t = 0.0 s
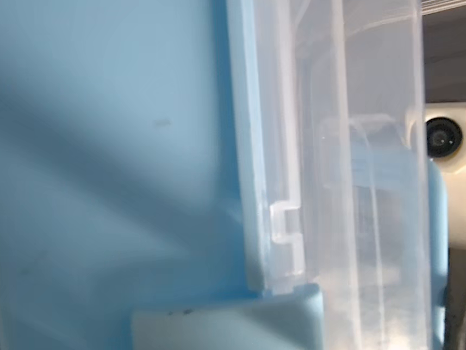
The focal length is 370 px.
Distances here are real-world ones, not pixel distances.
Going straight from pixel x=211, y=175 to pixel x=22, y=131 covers 4.4 cm.
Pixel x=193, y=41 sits 9.4 cm from the camera.
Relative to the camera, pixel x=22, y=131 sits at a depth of 9.3 cm.
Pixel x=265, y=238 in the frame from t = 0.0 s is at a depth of 9.3 cm.
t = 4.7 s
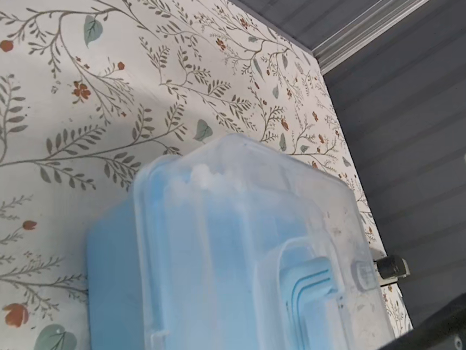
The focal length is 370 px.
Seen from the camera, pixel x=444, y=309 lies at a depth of 17.2 cm.
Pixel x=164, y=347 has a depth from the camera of 13.9 cm.
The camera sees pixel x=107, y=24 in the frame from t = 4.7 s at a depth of 33.7 cm.
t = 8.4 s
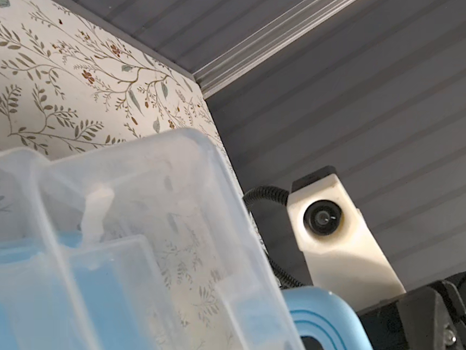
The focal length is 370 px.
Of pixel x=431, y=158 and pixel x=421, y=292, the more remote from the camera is pixel x=431, y=158.
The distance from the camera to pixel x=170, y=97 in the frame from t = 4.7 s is 35.8 cm.
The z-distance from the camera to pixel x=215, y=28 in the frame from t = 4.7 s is 47.2 cm.
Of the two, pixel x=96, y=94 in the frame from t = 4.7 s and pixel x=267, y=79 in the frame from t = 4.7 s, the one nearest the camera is pixel x=96, y=94 in the frame from t = 4.7 s.
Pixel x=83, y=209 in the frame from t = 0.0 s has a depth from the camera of 9.3 cm.
